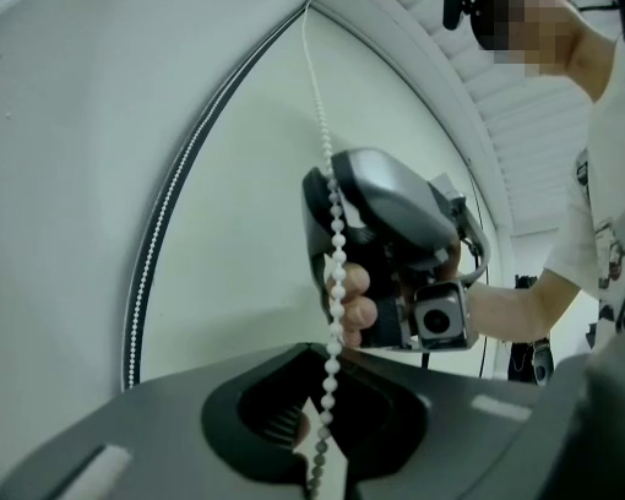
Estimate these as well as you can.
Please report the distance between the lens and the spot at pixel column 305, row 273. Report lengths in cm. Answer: approx. 22.1 cm
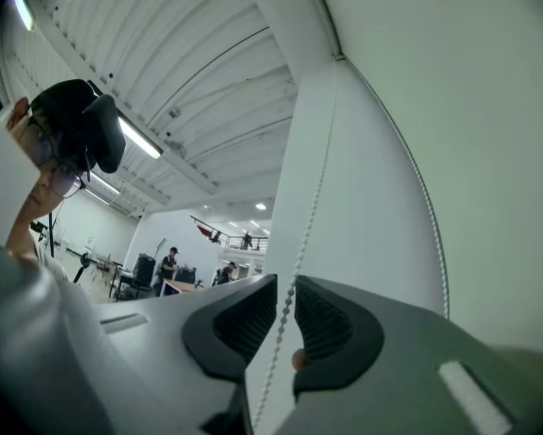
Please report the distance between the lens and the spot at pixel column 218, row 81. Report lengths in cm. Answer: approx. 90.6 cm
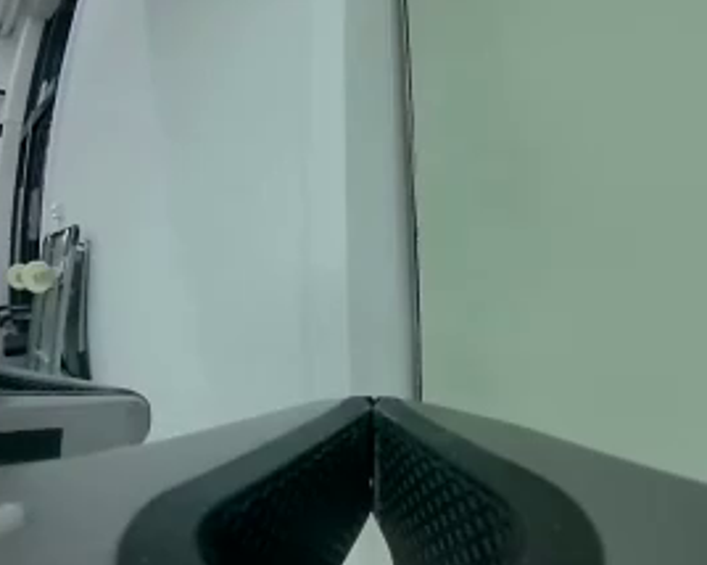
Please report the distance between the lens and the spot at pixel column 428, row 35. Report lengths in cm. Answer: approx. 69.6 cm
